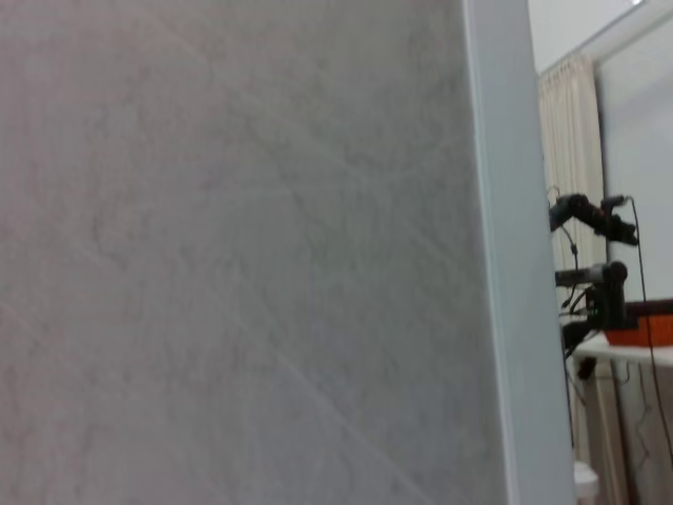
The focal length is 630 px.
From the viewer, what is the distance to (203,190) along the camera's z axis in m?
0.492

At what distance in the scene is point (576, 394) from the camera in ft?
8.994

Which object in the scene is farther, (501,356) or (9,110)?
(501,356)

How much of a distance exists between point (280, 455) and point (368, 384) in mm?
86

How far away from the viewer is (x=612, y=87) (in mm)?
2681

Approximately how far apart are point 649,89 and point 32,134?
8.250 ft

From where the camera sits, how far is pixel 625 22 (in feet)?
8.274

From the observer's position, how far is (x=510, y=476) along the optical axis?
0.523 m

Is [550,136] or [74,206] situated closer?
[74,206]

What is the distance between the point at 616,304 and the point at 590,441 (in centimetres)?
133.7

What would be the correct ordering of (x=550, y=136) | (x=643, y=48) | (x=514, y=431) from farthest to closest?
1. (x=550, y=136)
2. (x=643, y=48)
3. (x=514, y=431)

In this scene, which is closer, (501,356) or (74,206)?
(74,206)

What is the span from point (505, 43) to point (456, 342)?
0.846 ft

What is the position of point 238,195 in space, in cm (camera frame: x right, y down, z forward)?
(-8.2, -4.6, 49.7)

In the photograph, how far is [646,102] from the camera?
8.218 feet

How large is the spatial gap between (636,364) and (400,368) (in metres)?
2.473

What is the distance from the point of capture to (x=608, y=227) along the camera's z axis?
1.759 metres

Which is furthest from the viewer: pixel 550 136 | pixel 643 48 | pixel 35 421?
pixel 550 136

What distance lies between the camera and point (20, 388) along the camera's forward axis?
454mm

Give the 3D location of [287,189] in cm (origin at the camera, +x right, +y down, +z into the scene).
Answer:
(-4.4, -5.1, 50.5)

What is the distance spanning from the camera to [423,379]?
20.30 inches

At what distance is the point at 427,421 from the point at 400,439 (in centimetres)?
2.6

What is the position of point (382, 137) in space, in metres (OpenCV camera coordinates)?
(0.032, -0.096, 0.525)
